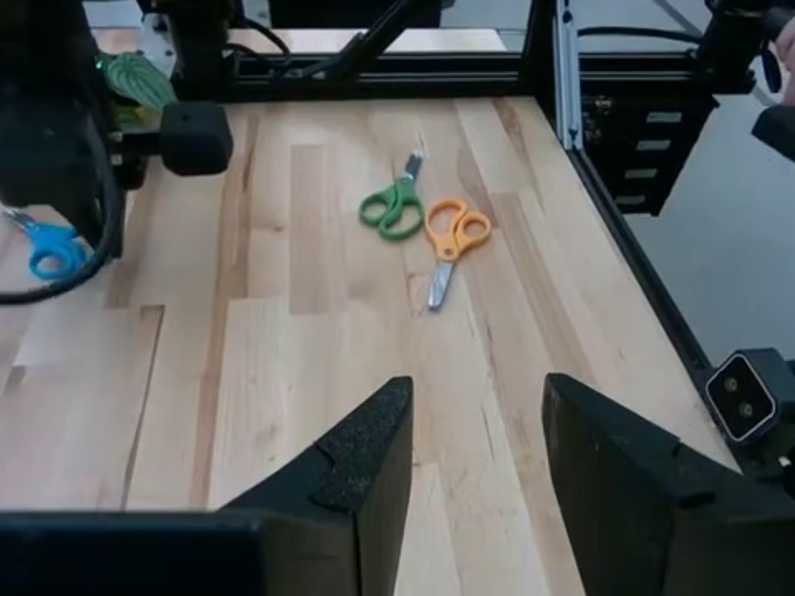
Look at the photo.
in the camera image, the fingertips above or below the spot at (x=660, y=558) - above
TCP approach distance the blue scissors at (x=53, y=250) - 295mm
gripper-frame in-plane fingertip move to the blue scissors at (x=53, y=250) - left by 297mm / down by 45mm
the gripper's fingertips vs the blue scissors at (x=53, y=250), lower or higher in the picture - lower
